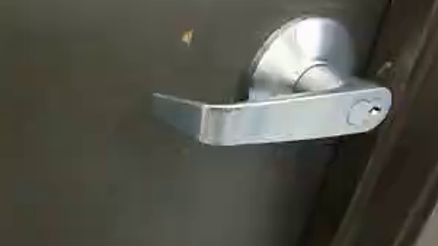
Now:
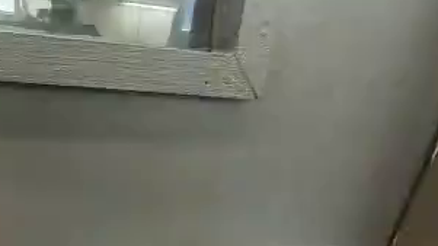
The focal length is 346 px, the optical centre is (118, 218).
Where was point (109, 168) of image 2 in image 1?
out of view
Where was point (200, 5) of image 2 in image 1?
out of view
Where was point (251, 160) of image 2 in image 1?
out of view
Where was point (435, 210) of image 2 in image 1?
out of view
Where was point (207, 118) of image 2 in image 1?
out of view
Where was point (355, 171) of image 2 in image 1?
out of view
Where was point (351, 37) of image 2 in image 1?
out of view
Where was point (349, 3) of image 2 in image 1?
out of view
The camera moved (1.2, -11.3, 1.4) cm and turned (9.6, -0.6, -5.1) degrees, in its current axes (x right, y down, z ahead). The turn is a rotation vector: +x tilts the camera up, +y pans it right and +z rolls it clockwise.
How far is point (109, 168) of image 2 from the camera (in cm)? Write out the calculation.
Same point in image 1: out of view, so can't triangulate
Depth ≈ 19.1 cm
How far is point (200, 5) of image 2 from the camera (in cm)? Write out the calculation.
Same point in image 1: out of view, so can't triangulate
Depth ≈ 17.9 cm
